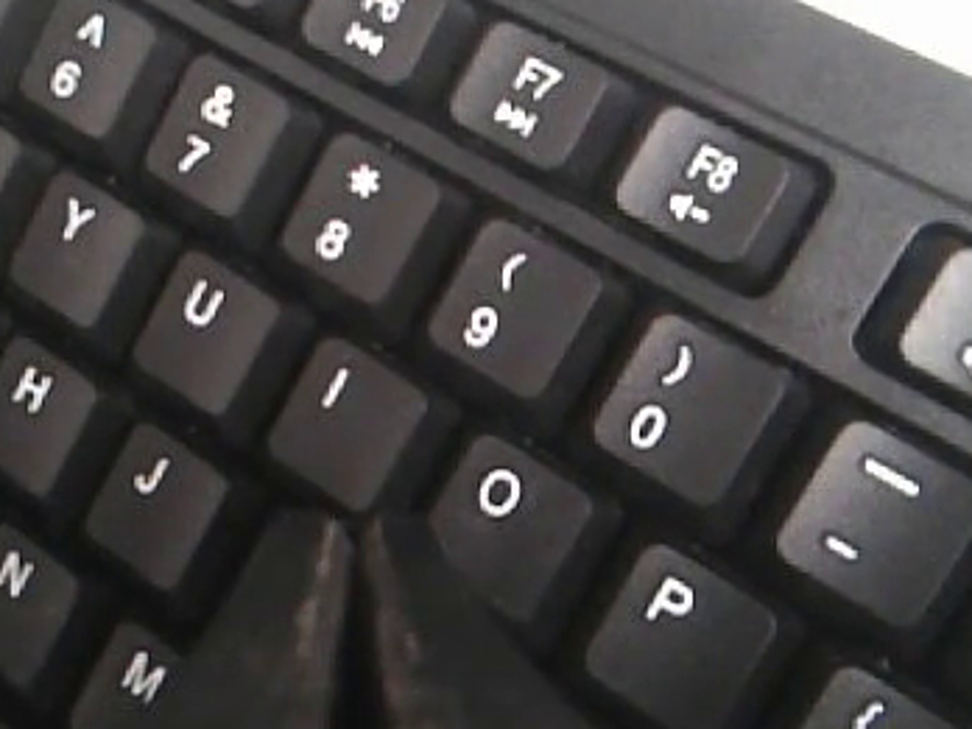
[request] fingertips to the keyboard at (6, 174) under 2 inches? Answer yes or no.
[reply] No
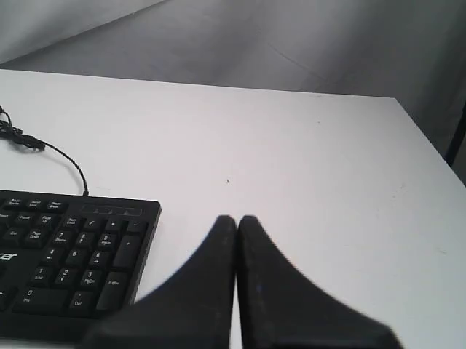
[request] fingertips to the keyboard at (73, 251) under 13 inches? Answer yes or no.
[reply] Yes
